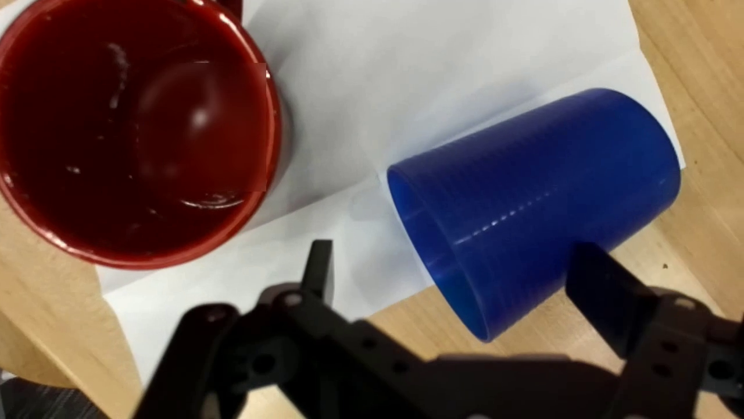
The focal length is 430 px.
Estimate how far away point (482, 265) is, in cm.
14.0
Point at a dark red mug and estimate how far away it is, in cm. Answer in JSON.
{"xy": [140, 118], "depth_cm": 20.3}
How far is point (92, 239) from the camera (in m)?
0.149
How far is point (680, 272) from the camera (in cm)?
23.4
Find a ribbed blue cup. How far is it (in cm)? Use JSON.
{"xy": [559, 179], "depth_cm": 15.2}
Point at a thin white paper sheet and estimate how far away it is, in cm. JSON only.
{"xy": [401, 73], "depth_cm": 21.6}
